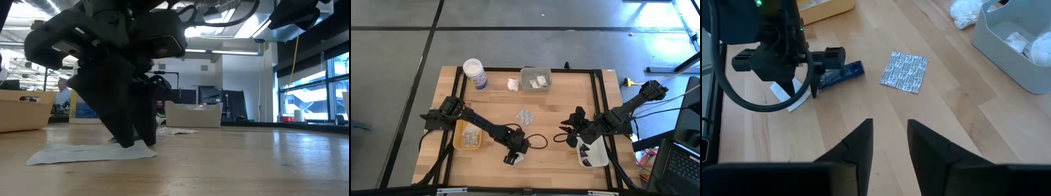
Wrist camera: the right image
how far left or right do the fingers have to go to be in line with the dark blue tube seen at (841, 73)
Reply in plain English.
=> Probably 8.2 cm to the left.
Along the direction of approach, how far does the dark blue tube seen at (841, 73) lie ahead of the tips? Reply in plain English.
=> Approximately 26.3 cm.
